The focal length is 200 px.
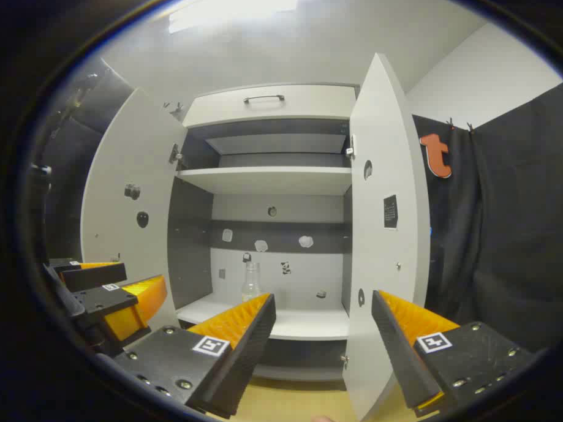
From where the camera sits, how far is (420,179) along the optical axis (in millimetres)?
166

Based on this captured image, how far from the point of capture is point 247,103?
471 millimetres

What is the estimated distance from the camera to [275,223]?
2.452 feet

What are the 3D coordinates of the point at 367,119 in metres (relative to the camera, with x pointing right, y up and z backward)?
(0.156, 0.203, -0.309)

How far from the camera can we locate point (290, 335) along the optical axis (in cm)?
39.3

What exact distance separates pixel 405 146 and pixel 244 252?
67.9cm

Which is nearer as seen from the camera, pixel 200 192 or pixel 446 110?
pixel 200 192

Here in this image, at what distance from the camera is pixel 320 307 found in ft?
2.220

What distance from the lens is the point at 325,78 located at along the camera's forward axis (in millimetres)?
1423

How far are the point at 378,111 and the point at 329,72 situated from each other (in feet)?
5.515

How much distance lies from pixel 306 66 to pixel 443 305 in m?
2.224

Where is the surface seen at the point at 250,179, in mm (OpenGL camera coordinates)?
(-89, 99, -536)

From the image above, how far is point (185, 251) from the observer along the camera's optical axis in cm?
54.9

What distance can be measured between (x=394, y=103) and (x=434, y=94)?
1.666m

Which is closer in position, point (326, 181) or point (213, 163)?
point (326, 181)

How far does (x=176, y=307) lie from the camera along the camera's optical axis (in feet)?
1.452

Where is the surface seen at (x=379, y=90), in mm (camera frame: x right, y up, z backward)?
(147, 228, -234)

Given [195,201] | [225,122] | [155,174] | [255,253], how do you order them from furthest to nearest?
[255,253]
[195,201]
[225,122]
[155,174]

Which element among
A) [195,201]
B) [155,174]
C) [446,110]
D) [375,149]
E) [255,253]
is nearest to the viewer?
[375,149]

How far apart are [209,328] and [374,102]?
400 mm

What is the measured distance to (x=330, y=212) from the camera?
73.7 centimetres

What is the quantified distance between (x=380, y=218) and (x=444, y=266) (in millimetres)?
775

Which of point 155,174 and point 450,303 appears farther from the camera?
point 450,303
